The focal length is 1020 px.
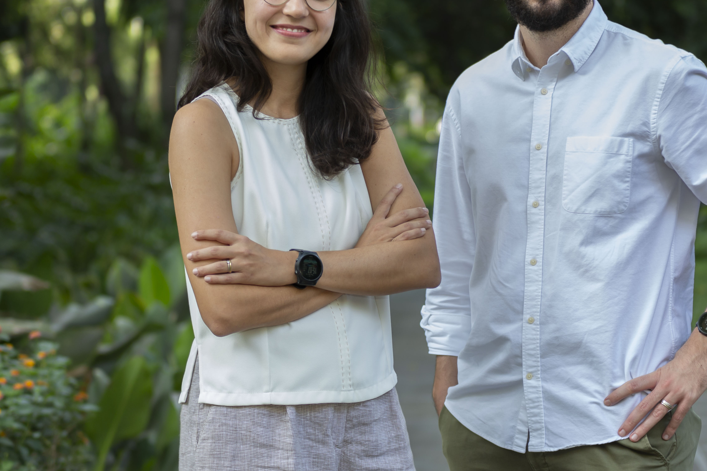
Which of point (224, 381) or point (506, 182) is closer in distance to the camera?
point (224, 381)

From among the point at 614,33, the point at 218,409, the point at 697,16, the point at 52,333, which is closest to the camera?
the point at 218,409

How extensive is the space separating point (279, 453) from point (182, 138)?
56 cm

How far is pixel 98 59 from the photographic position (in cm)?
1158

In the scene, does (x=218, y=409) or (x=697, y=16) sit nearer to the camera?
(x=218, y=409)

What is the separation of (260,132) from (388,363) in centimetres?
49

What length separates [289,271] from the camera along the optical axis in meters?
1.77

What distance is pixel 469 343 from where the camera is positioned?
7.28 ft

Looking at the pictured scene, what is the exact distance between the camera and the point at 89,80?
21.6 meters

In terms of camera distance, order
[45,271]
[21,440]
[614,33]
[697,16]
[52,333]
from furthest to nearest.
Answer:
[697,16], [45,271], [52,333], [21,440], [614,33]

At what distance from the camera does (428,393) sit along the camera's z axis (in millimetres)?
6502

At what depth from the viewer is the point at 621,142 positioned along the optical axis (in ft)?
6.55

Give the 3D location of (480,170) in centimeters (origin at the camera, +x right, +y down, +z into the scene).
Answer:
(27, -14, 221)

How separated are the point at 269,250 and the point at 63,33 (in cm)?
2218

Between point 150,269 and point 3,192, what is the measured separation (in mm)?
1045

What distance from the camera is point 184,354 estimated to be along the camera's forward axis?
15.7ft

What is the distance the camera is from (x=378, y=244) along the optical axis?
1889 millimetres

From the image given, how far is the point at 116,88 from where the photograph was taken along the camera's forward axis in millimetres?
11962

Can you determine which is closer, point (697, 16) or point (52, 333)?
point (52, 333)

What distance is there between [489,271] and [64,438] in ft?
5.80

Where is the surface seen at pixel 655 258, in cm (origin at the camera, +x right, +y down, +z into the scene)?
(60, 5, 201)

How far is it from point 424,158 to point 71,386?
19.7m

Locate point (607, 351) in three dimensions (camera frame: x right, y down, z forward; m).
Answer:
(0.50, 0.23, 1.98)
